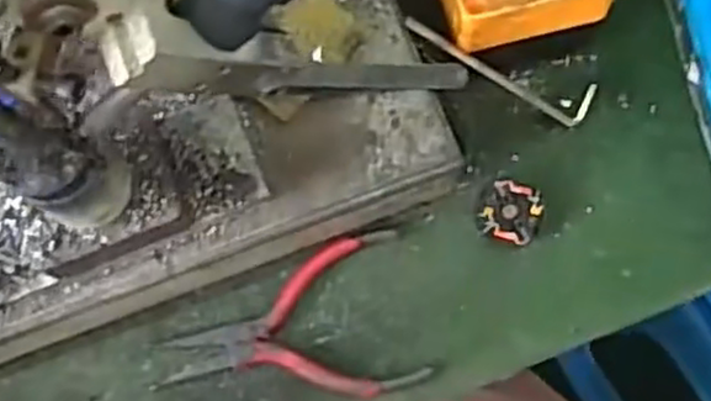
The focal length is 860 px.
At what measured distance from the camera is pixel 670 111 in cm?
41.5

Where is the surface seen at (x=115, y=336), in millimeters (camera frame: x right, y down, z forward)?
(-110, 62, 396)

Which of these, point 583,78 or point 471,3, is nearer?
point 471,3

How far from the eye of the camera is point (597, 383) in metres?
0.91

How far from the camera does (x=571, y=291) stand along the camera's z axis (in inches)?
15.53

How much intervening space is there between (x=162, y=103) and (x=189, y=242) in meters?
0.06

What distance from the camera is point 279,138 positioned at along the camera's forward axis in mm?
365

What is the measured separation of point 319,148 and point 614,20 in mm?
173

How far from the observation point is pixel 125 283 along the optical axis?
36.0 centimetres

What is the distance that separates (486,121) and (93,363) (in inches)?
8.50

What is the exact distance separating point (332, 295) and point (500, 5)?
150mm

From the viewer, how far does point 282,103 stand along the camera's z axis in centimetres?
36.9

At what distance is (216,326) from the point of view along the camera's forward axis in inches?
15.45

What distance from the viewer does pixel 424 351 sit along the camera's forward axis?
0.39m

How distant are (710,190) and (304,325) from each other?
20.0cm

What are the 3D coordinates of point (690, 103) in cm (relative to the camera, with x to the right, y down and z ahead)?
(16.2, -4.7, 41.5)

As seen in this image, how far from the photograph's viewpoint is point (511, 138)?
41.4 cm

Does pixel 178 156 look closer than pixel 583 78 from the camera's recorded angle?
Yes

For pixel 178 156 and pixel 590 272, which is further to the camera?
pixel 590 272

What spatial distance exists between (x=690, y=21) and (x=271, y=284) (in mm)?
234

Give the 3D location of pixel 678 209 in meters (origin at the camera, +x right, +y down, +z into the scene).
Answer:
(0.151, 0.004, 0.402)
